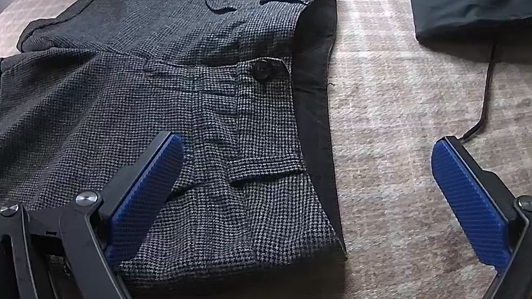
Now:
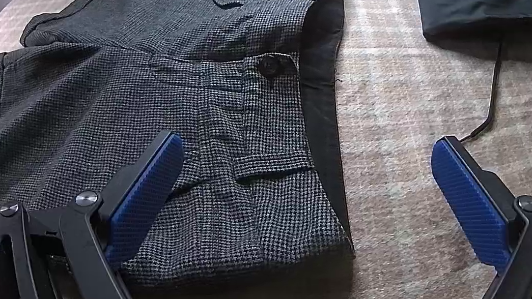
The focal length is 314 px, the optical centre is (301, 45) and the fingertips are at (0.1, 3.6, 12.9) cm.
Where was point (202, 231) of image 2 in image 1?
[196, 233]
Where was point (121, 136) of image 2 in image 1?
[117, 140]
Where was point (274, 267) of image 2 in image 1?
[267, 268]
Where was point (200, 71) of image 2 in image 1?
[194, 76]
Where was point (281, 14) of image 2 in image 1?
[274, 19]
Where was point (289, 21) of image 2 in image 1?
[281, 26]
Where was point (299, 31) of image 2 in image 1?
[291, 35]
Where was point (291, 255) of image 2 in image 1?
[283, 257]
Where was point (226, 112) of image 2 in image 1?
[220, 116]
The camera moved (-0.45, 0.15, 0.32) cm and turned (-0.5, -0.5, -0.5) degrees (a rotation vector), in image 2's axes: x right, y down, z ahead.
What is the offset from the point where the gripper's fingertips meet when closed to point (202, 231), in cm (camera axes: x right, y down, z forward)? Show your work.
Match in image 1: (196, 233)
Lens distortion: too large to triangulate
Estimated depth: about 16.8 cm
Right of the camera: about -6.3 cm
Down from the camera: about 11.9 cm
From the fingertips = (right, down, depth) - fingertips = (-6.3, 11.9, 16.8) - (0.1, 3.6, 12.9) = (-6.4, 8.3, 3.9) cm
Would closing now pinch that exact spot? no
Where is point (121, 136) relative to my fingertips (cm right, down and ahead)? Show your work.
Match in image 1: (117, 140)
Lens distortion: too large to triangulate
Estimated depth: about 21.4 cm
Right of the camera: about -14.4 cm
Down from the camera: about 7.2 cm
From the fingertips = (right, down, depth) - fingertips = (-14.4, 7.2, 21.4) - (0.1, 3.6, 12.9) = (-14.5, 3.6, 8.5) cm
Would closing now pinch that exact spot? no
